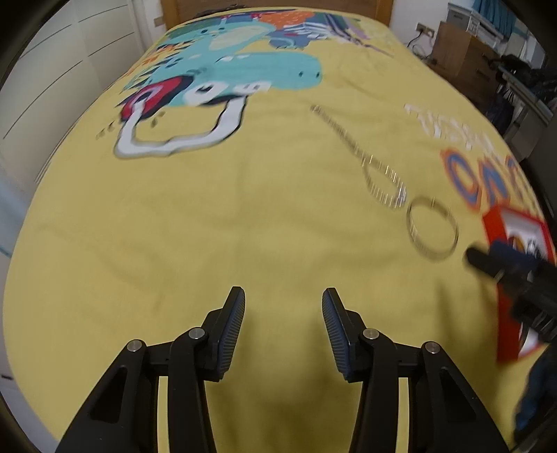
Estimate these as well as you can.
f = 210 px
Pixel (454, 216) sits 7.6 inches from the camera.
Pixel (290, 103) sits 10.8 inches from the camera.
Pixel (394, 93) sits 12.9 inches from the camera.
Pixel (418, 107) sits 12.2 inches from the camera.
